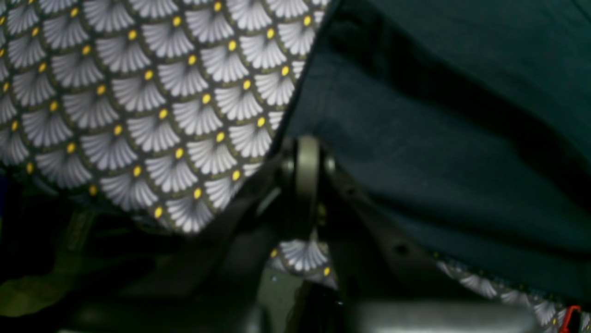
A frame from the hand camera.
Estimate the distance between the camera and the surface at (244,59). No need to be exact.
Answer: 17 centimetres
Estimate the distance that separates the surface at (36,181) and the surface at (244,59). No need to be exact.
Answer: 14 centimetres
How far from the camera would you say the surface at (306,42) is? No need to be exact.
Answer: 18 centimetres
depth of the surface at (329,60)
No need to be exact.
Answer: 18 centimetres
